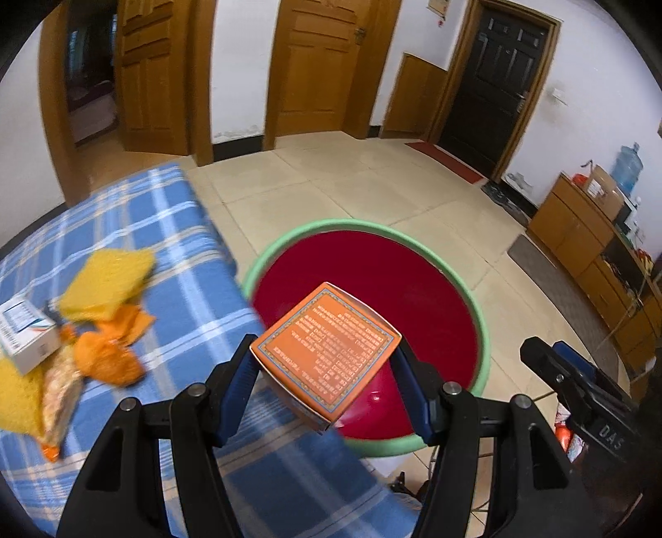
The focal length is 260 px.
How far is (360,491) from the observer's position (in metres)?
0.109

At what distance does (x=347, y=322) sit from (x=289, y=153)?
5.537 ft

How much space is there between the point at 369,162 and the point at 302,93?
0.747 meters

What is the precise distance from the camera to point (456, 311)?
259mm

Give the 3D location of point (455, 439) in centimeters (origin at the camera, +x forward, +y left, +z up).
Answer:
(5.0, -3.3, -4.3)

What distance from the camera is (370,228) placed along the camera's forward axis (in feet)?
0.950

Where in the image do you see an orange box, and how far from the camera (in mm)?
(326,347), 95 mm

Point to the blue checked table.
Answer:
(181,265)

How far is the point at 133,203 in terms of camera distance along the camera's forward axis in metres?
0.225

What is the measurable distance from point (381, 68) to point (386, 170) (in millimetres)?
891

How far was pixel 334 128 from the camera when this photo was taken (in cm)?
198.1

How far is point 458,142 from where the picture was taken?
219.9cm

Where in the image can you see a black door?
(496,83)

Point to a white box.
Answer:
[25, 331]

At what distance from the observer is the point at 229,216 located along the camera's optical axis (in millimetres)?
1066

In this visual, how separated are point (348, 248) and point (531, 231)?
1.956 meters

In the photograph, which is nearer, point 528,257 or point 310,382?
point 310,382

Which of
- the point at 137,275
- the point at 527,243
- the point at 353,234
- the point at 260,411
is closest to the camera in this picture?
the point at 260,411

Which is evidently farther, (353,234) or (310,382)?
(353,234)

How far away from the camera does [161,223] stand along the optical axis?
21.3 centimetres

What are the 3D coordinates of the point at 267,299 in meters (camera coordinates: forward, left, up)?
(0.258, 0.063, -0.027)
